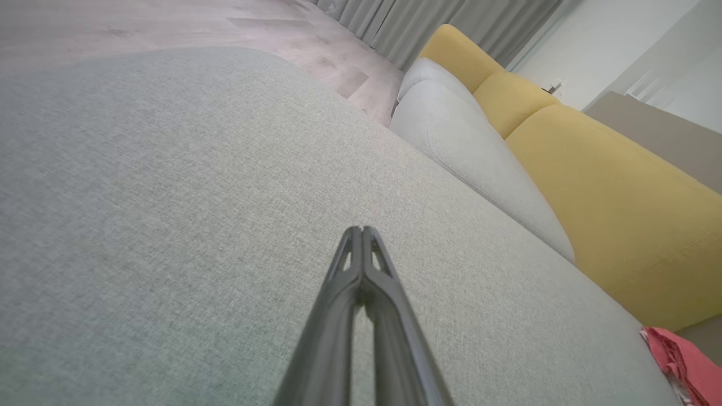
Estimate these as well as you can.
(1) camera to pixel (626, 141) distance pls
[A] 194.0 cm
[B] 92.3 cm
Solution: B
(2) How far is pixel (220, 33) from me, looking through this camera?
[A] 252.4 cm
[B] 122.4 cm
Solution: B
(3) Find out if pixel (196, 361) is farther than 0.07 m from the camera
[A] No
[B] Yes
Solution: B
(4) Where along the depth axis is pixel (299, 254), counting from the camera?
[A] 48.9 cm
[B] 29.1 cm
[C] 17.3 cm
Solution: C
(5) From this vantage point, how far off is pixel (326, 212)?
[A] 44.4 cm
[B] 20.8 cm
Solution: B
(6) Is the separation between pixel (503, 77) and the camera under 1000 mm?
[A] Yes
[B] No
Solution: B
